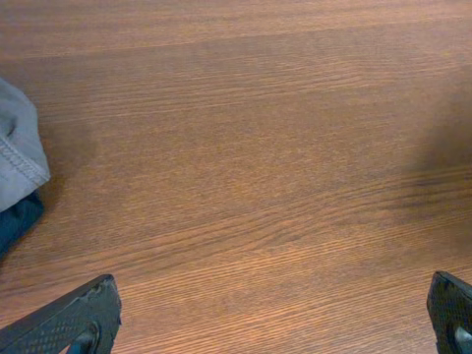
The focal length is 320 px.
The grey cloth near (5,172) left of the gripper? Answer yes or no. yes
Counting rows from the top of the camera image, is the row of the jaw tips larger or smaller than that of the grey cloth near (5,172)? Larger.
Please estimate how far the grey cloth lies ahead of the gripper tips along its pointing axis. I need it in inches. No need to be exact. Roughly 6 inches.
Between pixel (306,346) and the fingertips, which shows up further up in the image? The fingertips.
